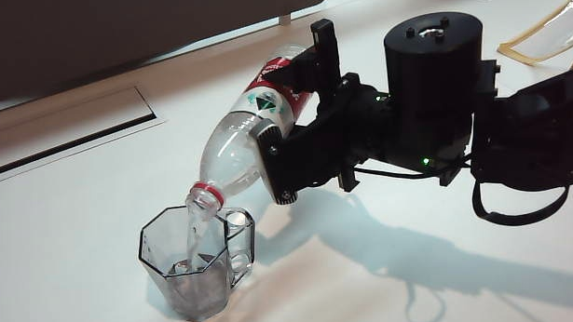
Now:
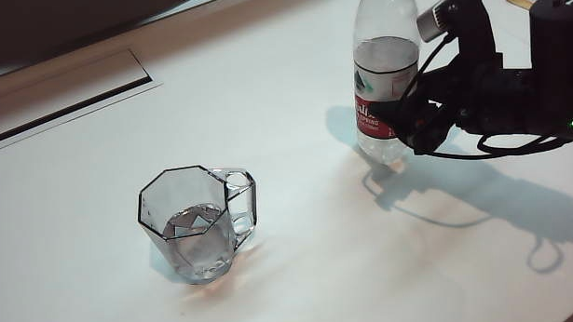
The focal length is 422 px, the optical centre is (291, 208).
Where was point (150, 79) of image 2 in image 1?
[154, 116]
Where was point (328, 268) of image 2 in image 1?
[323, 308]
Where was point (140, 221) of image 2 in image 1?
[140, 257]
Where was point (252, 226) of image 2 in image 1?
[250, 264]
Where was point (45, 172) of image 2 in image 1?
[47, 204]
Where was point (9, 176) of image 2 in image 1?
[11, 207]
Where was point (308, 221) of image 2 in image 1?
[305, 260]
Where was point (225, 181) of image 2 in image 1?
[225, 221]
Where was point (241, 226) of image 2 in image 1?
[239, 263]
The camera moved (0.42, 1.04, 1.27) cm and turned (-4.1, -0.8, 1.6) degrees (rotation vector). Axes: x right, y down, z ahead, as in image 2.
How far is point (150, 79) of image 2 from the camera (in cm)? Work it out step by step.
In image 1: (154, 116)
Lens distortion: small
With the camera's turn undone = (154, 116) rotated by (4.1, 0.8, -1.6) degrees = (155, 88)
Shift in y = 88 - 79 = 9 px, too small to triangulate
Depth by eye: about 63.6 cm
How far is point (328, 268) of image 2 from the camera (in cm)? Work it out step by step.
In image 1: (323, 308)
Lens distortion: small
With the camera's turn undone = (323, 308) rotated by (4.1, 0.8, -1.6) degrees = (331, 276)
Shift in y = 276 - 268 = 8 px, too small to triangulate
Depth by eye: about 44.8 cm
